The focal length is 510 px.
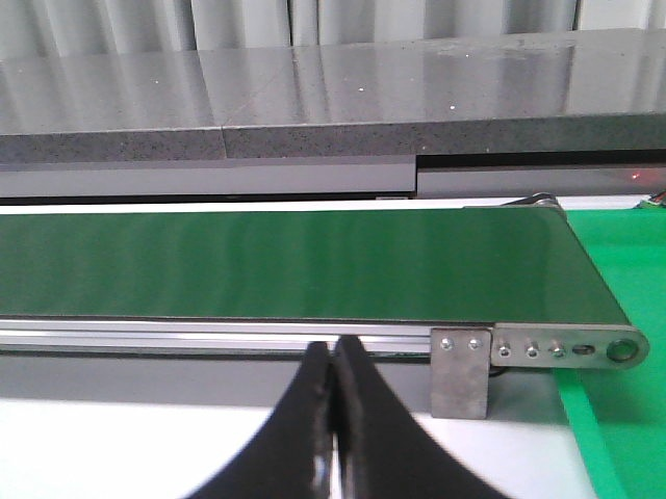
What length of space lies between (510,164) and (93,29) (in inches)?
36.48

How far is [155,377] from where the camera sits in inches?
14.65

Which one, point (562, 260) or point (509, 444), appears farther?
point (562, 260)

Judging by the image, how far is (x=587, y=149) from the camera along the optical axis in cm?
54.7

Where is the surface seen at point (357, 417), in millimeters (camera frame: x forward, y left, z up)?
(81, -4, -28)

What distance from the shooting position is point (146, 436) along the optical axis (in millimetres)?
327

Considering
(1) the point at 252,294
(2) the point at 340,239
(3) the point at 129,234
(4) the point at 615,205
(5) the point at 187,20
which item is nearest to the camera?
(1) the point at 252,294

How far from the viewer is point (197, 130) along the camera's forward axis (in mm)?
587

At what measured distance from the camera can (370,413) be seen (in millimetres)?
81

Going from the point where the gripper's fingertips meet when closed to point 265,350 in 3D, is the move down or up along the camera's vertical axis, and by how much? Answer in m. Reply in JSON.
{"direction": "down", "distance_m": 0.039}

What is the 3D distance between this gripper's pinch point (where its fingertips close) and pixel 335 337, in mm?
190

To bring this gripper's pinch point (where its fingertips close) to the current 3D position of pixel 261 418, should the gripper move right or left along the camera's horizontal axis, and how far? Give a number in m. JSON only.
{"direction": "left", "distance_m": 0.047}

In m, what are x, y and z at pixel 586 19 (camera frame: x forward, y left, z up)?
(1.037, -0.515, 0.438)

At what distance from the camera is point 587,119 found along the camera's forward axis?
53.1 cm

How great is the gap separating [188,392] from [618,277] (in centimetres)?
36.2

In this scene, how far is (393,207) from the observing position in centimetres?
59.2

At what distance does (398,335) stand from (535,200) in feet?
0.67

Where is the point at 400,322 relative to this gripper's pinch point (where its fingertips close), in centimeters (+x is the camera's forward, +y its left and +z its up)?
(18.1, -3.8, -1.8)

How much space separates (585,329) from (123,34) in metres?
1.09

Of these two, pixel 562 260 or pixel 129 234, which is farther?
pixel 129 234

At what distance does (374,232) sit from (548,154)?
0.950 ft

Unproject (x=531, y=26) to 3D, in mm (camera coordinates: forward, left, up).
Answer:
(1054, -411, 431)

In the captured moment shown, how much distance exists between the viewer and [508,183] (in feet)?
1.94

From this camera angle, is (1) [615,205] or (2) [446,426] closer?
(2) [446,426]

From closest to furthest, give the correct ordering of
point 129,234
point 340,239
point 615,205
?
point 340,239
point 129,234
point 615,205

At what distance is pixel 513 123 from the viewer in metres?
0.54

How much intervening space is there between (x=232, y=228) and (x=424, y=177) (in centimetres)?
27.2
